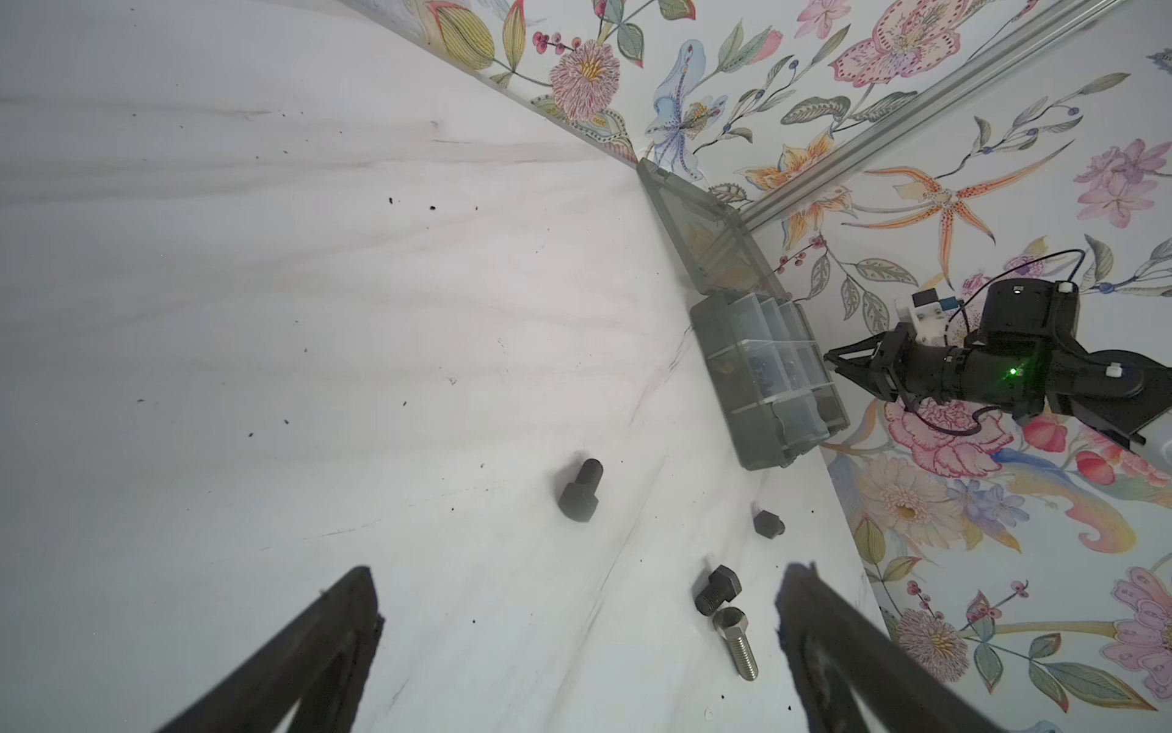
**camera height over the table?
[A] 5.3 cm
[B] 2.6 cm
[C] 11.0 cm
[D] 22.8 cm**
D

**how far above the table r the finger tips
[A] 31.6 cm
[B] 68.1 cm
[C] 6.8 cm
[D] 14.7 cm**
D

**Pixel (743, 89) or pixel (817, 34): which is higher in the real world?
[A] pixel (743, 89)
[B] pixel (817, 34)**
B

